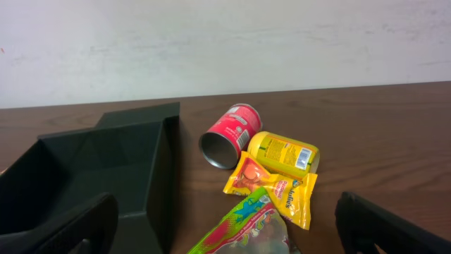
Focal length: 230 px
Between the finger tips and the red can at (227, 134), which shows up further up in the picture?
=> the red can at (227, 134)
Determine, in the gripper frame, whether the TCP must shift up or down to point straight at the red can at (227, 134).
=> down
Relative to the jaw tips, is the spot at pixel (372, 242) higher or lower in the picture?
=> lower
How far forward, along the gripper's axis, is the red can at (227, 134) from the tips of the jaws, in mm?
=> 230 millimetres
